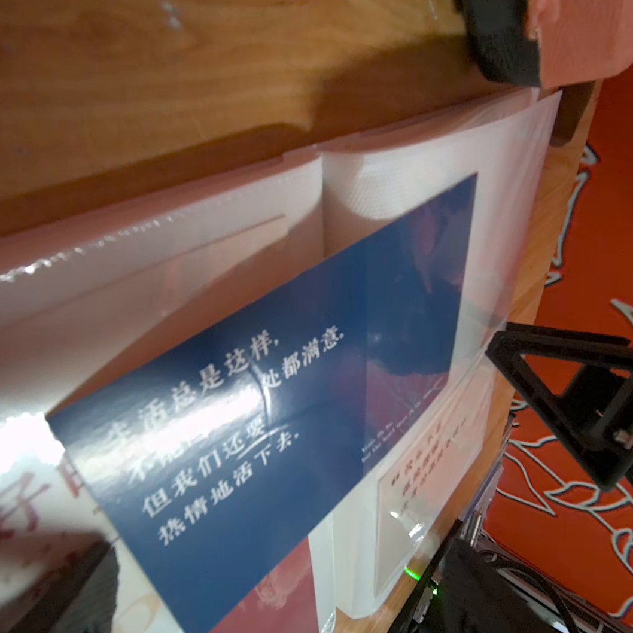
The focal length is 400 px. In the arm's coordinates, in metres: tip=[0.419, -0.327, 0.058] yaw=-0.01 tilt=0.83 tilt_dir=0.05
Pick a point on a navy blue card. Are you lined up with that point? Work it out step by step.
Navy blue card: pixel (229, 441)
Where the gripper would land, going straight down: (214, 505)
Offset right in the image ≈ 0.006 m
Offset up in the image ≈ 0.017 m
Image right, in the arm's axes = (cos(yaw), sin(yaw)) = (cos(-0.01), sin(-0.01)) = (1.000, -0.010)
Image up, in the arm's axes = (-sin(yaw), cos(yaw)) = (0.010, 1.000)
Move = offset right × image right + offset up × image up = 0.006 × (1.000, -0.010) + 0.017 × (0.010, 1.000) = (0.006, 0.017) m
Goal = tip + move = (0.419, -0.327) + (0.006, 0.017) = (0.425, -0.310) m
Distance to move = √(0.006² + 0.017²) = 0.018 m
Lined up (within 0.02 m)? 0.018 < 0.02, so yes
